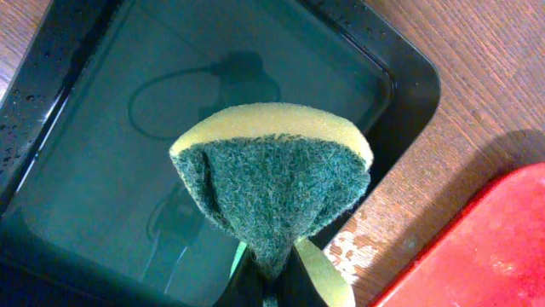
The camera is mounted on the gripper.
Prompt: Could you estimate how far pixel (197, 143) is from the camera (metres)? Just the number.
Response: 0.073

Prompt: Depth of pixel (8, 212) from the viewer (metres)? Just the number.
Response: 0.185

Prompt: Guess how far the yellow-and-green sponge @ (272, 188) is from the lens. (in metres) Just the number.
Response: 0.070

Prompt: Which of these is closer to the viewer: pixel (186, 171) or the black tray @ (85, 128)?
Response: pixel (186, 171)

